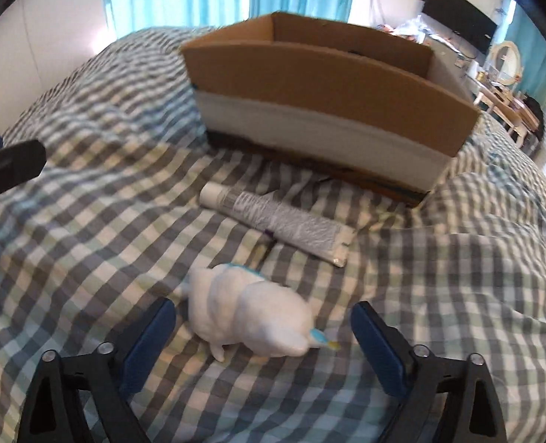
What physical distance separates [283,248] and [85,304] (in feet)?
0.42

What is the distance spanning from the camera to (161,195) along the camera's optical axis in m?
0.16

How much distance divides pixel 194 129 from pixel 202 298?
16.8 centimetres

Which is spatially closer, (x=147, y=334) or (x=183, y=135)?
(x=147, y=334)

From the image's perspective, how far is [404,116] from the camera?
117 mm

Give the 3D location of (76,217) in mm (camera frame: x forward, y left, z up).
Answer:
(101, 118, 5)

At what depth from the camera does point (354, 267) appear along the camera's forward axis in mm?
148

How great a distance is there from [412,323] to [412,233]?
66mm

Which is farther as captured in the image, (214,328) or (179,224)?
(179,224)

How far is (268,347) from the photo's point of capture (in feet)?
0.28

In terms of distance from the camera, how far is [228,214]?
16.4 centimetres

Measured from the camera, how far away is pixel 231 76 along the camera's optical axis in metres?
0.14

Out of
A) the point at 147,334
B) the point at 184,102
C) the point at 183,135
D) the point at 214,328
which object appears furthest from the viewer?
the point at 184,102

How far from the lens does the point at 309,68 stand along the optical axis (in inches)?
4.61

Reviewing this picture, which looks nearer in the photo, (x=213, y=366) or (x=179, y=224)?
(x=213, y=366)

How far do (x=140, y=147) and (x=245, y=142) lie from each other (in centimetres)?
9.1

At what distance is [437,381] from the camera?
0.147 ft

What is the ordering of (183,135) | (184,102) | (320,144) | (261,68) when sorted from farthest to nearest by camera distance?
1. (184,102)
2. (183,135)
3. (320,144)
4. (261,68)

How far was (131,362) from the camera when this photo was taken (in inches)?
2.20

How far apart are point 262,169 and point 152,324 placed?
157 mm

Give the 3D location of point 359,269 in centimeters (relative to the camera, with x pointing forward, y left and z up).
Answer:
(14.7, -6.0, -3.2)

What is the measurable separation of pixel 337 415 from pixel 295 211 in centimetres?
13.3

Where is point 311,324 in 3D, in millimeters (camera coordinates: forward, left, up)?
(99, -19, -48)
